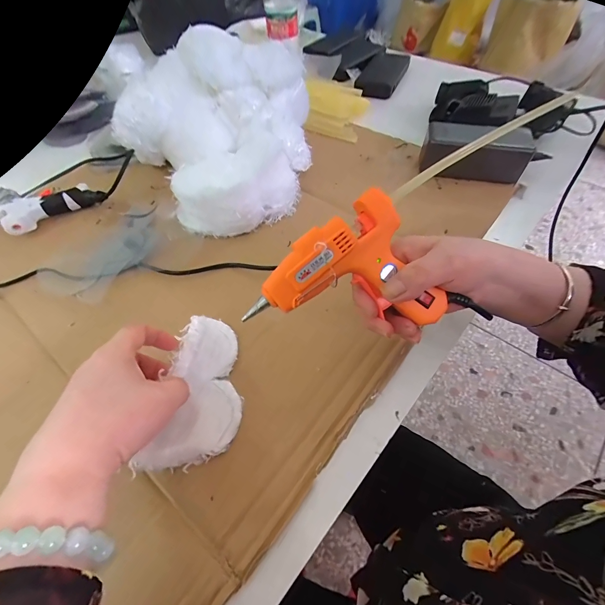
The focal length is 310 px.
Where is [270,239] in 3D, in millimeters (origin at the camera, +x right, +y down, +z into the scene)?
(-39, -78, 387)

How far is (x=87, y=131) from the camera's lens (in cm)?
57.7

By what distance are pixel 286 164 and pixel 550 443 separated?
114.1cm

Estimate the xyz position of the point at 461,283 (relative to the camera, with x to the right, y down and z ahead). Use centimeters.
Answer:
(11.7, -1.4, 22.9)

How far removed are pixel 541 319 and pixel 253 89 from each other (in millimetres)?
442

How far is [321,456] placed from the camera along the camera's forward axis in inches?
9.83

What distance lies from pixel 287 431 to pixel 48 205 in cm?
43.4

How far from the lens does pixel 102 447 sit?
16.7 centimetres

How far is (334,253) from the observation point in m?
0.22

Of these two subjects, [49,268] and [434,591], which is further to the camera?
[49,268]

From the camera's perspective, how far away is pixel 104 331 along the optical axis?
1.073 feet

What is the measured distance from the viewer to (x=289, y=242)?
38.4 cm

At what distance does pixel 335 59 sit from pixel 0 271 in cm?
69.4

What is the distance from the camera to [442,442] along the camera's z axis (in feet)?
3.20

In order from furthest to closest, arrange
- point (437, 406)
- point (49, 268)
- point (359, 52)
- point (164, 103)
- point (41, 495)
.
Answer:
point (437, 406) → point (359, 52) → point (164, 103) → point (49, 268) → point (41, 495)

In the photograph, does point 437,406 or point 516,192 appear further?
point 437,406

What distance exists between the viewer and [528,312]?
26.8 centimetres

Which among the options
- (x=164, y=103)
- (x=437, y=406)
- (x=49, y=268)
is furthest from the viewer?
(x=437, y=406)

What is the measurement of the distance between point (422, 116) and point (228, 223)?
0.43 metres

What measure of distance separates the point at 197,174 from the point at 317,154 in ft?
0.79

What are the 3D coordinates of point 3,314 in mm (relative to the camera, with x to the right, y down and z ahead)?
(-327, 13, 342)

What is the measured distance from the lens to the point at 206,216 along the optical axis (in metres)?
0.37

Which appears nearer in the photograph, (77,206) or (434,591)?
(434,591)
